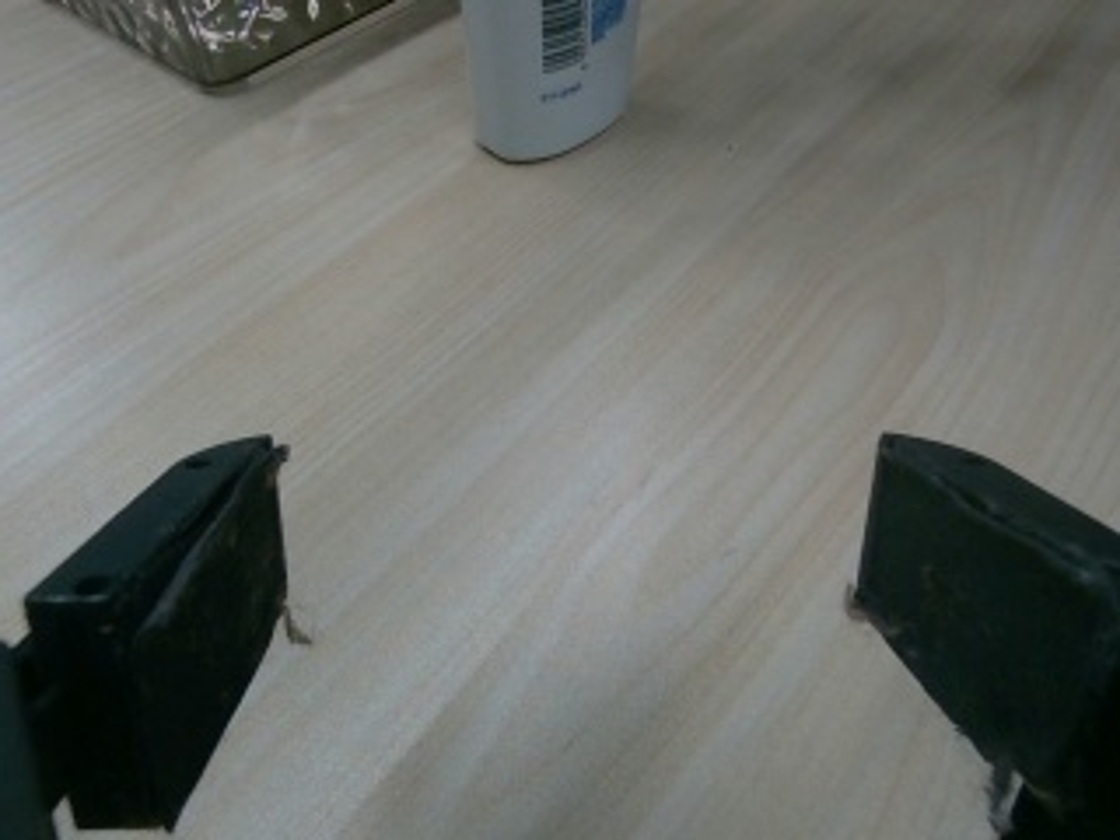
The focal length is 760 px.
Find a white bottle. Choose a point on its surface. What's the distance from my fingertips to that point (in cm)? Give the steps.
Where the fingertips would meet: pixel (583, 463), depth ~ 11.2 cm
White bottle: pixel (554, 47), depth ~ 20.6 cm
Forward = object depth - fingertip depth = 20.6 - 11.2 = 9.4 cm
Right of the fingertips ~ 0.1 cm
Down from the fingertips ~ -10.8 cm
Distance = sqrt(forward**2 + right**2 + down**2) = sqrt(9.4**2 + 0.1**2 + (-10.8)**2) = 14.3 cm
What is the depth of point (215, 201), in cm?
22.6
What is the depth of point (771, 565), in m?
0.141
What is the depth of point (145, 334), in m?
0.191
